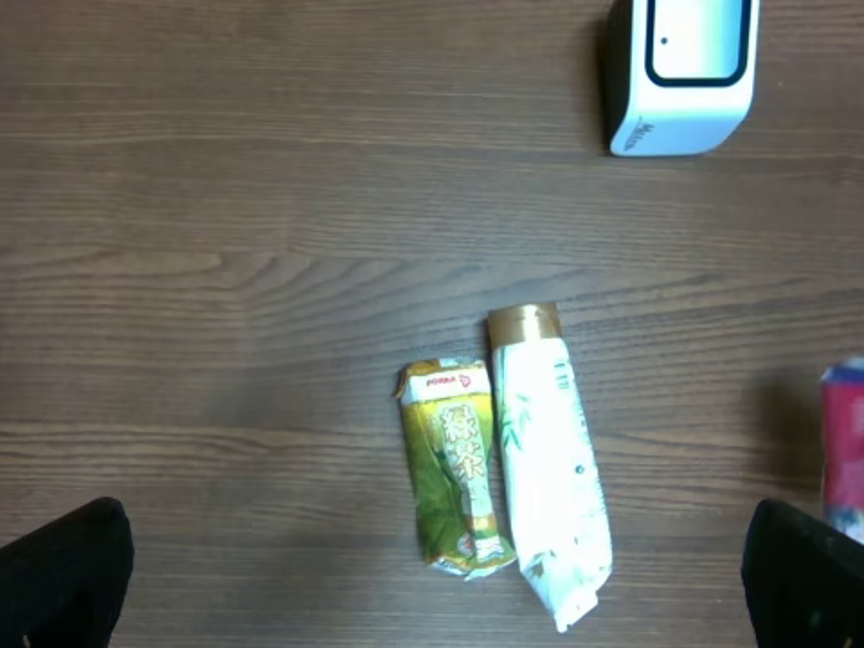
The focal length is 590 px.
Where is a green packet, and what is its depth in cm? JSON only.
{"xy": [443, 393], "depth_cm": 37.1}
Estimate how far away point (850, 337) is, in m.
0.446
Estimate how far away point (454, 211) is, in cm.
43.8
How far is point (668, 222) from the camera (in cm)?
44.9
